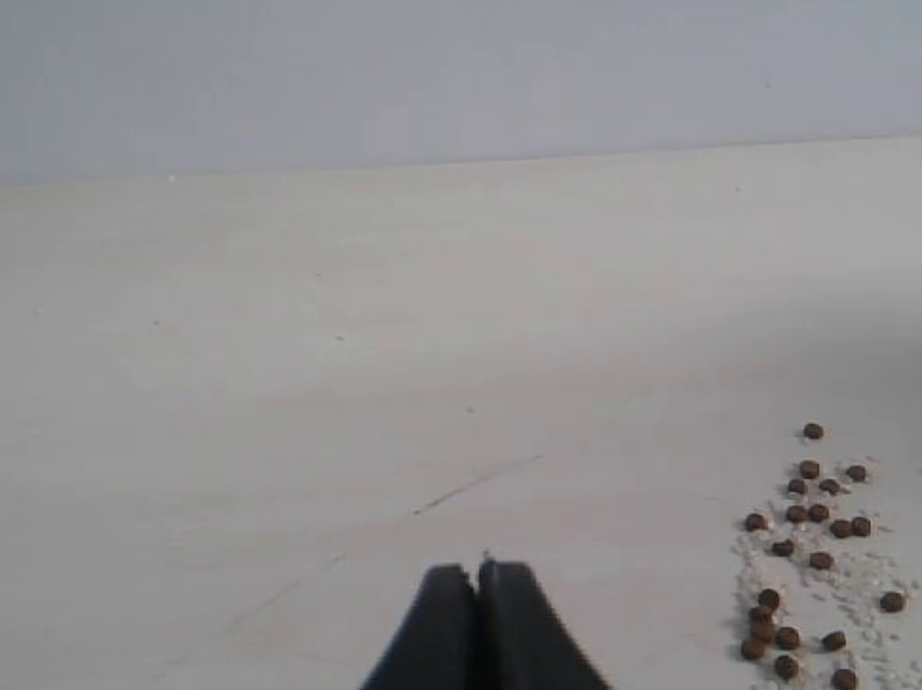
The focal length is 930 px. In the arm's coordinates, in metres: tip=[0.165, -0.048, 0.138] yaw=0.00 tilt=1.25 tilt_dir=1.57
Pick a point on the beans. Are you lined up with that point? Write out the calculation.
Beans: at (820, 559)
Where the gripper would land if lowered vertically: below the picture
Error right in the picture ≈ 0.129 m
Error up in the picture ≈ 0.158 m
Picture right, in the arm's axes = (cos(yaw), sin(yaw)) = (cos(0.00), sin(0.00)) = (1.000, 0.000)
Picture up, in the arm's axes = (-sin(yaw), cos(yaw)) = (0.000, 1.000)
Move = error right × picture right + error up × picture up = 0.129 × (1.000, 0.000) + 0.158 × (0.000, 1.000) = (0.129, 0.158) m
New position = tip + move = (0.165, -0.048) + (0.129, 0.158) = (0.294, 0.110) m
Length of the move = √(0.129² + 0.158²) = 0.204 m
Lined up (within 0.02 m)? 0.204 ≥ 0.02, so no
